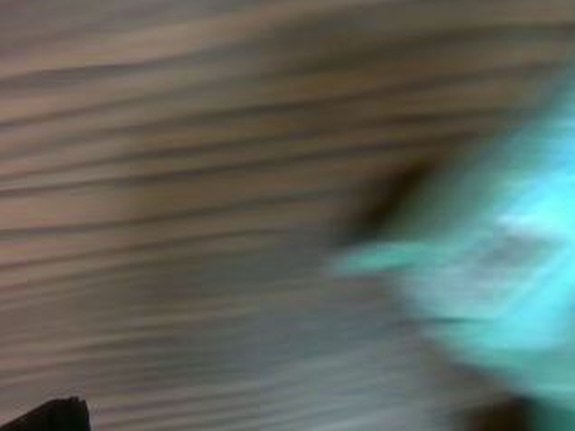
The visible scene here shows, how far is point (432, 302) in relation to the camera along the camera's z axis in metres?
0.15

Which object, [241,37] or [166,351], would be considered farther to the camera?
[166,351]

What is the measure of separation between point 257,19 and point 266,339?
8.0cm

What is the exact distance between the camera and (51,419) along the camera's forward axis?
0.298 ft

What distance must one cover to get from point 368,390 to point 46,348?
3.41 inches

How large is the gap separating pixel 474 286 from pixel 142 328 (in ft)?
0.28

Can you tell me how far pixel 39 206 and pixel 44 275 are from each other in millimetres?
18

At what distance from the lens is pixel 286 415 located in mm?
165

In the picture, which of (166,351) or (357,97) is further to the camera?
(166,351)

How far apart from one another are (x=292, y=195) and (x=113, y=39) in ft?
0.17

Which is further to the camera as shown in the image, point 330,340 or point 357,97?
point 330,340

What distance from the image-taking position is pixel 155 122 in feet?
0.47

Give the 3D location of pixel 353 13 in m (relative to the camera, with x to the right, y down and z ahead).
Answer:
(0.015, -0.045, 0.130)

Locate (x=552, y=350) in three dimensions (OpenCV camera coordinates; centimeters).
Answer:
(7.1, 3.6, 14.9)

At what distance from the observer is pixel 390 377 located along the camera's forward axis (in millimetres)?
157

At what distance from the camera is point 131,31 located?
13.7cm

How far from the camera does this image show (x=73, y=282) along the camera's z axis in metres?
0.16

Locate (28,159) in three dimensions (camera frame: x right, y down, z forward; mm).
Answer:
(-61, -13, 150)

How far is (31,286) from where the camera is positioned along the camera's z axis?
0.16m

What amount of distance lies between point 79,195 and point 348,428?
0.308ft

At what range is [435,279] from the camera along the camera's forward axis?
0.481ft
